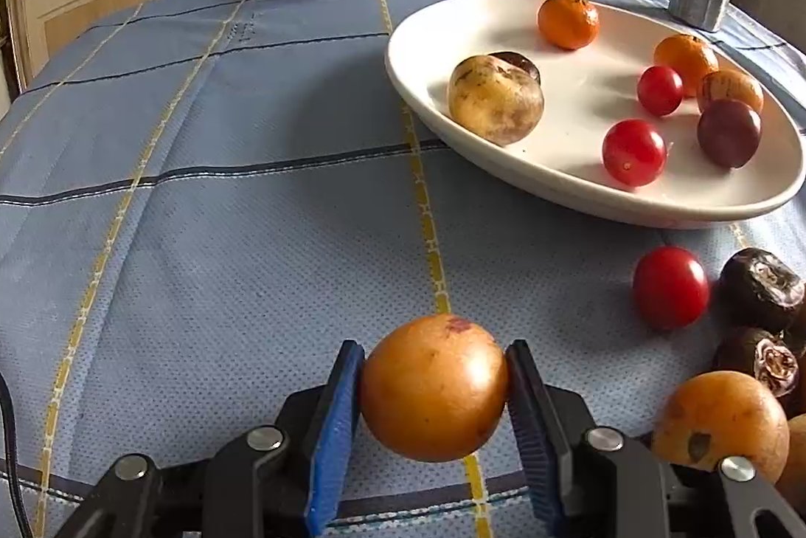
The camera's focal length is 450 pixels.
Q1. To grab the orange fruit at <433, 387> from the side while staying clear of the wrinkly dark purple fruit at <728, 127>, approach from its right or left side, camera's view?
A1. left

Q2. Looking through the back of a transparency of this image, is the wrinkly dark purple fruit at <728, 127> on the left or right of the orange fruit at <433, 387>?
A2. left

